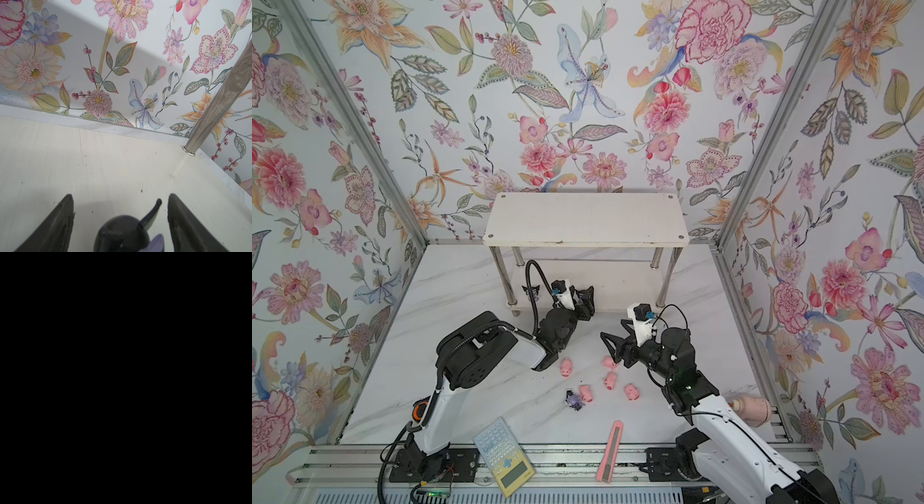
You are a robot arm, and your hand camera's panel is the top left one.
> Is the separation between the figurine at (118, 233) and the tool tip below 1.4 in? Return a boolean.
True
